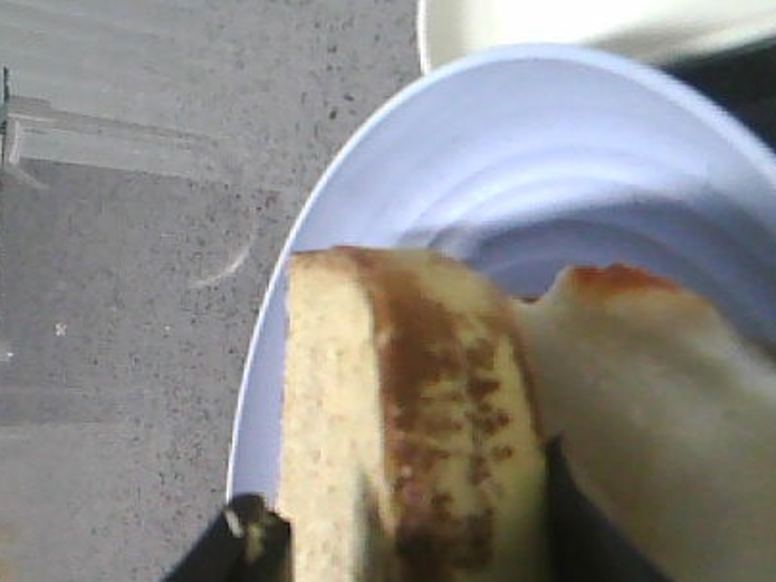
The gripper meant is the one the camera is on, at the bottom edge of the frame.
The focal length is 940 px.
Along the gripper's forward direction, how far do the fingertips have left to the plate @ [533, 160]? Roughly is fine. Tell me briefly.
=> Still 10 centimetres.
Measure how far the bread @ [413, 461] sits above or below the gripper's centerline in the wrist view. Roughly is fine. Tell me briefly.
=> Looks like 2 centimetres up.
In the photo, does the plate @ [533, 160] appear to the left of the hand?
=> no
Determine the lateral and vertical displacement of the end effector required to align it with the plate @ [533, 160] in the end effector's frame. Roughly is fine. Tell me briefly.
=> Go 3 centimetres right and 3 centimetres up.
